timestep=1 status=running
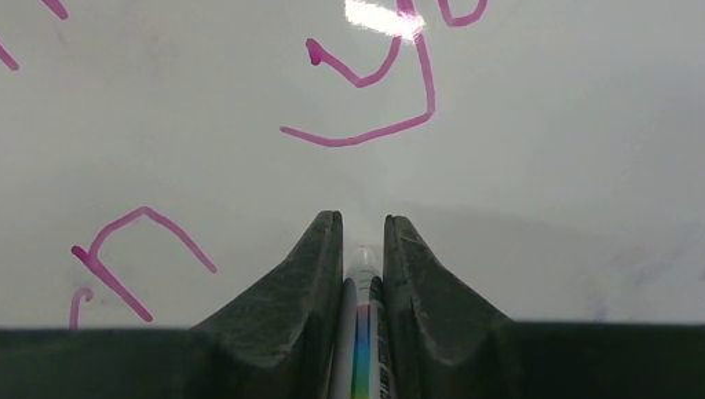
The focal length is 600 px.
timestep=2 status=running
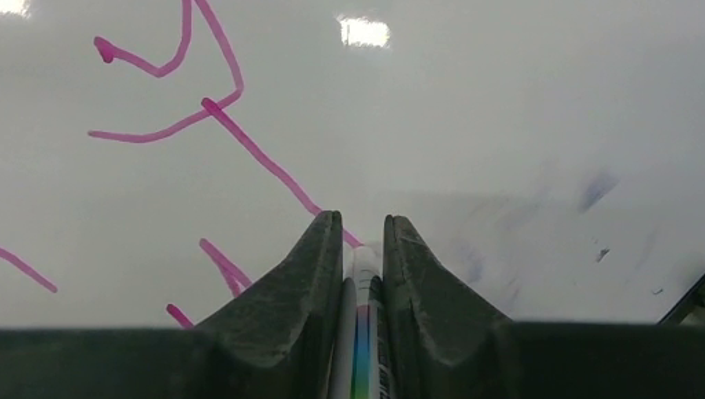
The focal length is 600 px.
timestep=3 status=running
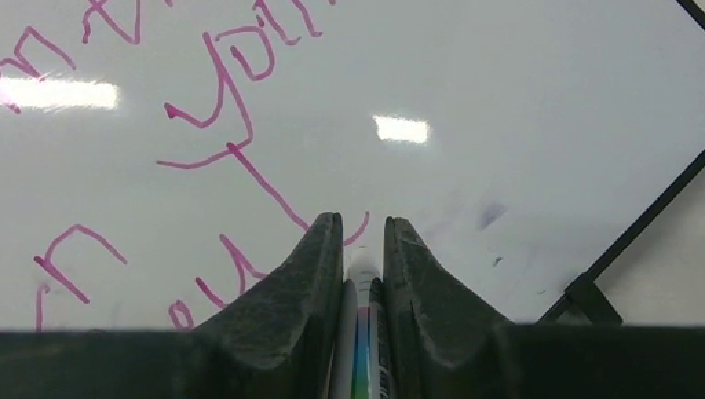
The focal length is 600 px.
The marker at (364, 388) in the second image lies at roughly 8.3 centimetres from the camera.
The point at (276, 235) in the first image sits 18.3 centimetres from the camera.
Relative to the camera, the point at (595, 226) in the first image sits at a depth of 19.2 centimetres.
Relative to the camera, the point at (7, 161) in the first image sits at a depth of 17.0 centimetres.
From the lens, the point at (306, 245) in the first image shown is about 11.9 centimetres away.
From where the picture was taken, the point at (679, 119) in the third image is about 27.6 centimetres away.
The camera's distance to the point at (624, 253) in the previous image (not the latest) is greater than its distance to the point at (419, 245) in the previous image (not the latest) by 7.8 centimetres.
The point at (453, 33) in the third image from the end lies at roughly 17.1 centimetres from the camera.
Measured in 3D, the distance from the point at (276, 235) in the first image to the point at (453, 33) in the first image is 8.0 centimetres.
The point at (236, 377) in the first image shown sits 4.3 centimetres from the camera.
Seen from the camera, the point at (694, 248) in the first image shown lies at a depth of 19.9 centimetres.
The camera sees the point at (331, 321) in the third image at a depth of 9.4 centimetres.
